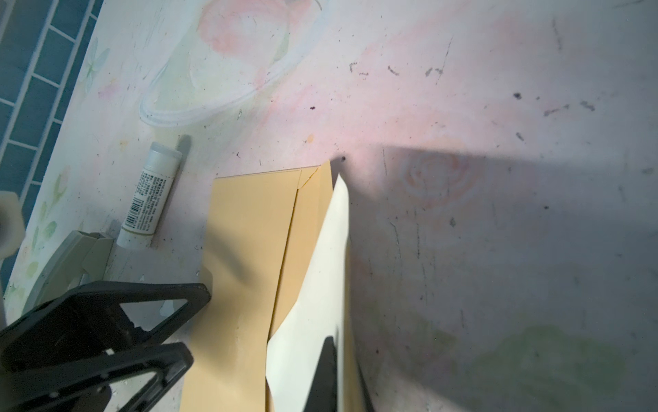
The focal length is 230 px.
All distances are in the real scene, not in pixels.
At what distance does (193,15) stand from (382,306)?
1.207ft

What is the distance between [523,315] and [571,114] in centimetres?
8.7

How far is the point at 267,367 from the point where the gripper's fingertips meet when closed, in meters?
0.080

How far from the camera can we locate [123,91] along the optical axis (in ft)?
1.097

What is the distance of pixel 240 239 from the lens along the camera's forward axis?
0.180 m

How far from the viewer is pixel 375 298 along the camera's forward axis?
0.129 meters

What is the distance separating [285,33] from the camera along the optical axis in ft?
0.655

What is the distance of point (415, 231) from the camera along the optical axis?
0.412ft

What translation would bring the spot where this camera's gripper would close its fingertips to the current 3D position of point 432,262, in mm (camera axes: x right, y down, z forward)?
(51, -28, 25)

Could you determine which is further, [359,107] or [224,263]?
[224,263]

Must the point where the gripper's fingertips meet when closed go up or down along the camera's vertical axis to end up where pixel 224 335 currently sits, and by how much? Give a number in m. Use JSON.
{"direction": "down", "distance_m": 0.032}

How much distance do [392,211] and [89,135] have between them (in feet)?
1.616

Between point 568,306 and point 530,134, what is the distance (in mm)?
73

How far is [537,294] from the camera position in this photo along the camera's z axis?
0.100m

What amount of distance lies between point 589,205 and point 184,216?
0.278 metres

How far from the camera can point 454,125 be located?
126 millimetres

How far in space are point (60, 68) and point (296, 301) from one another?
699 millimetres

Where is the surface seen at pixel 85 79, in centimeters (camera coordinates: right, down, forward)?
(-44.7, -23.0, 41.7)

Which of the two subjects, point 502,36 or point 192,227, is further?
point 192,227

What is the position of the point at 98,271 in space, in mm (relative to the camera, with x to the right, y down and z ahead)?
(-271, 59, 266)

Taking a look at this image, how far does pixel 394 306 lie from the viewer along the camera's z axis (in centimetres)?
12.4

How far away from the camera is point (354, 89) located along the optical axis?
15.8 cm

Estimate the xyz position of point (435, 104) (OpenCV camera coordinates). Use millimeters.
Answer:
(57, -59, 132)

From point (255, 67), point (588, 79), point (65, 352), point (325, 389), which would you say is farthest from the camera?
point (255, 67)

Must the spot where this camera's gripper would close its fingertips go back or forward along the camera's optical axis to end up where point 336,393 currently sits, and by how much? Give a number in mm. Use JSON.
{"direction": "back", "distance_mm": 28}

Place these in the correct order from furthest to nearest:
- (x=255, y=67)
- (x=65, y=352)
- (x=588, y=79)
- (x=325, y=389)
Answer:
(x=255, y=67)
(x=65, y=352)
(x=588, y=79)
(x=325, y=389)

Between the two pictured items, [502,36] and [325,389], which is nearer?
[325,389]
